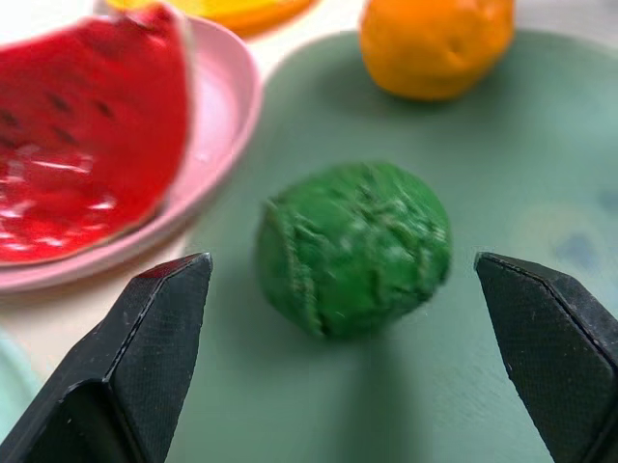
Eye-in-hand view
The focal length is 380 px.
> Determine whether point (373, 212) is positioned farther from the camera than point (168, 195). (yes/no)
no
> Estimate how far from the lens point (390, 202) is. Reply in plain English.
Approximately 10.6 cm.
> What's the distance to point (362, 427) from the camera position? Reply in plain English.
Its depth is about 11.4 cm.
> What's the camera's distance to point (73, 266)? Reply in plain English.
15.2 cm or so.
> What distance is point (590, 40) from the camera at? Reply in plain English.
The depth is 21.5 cm.
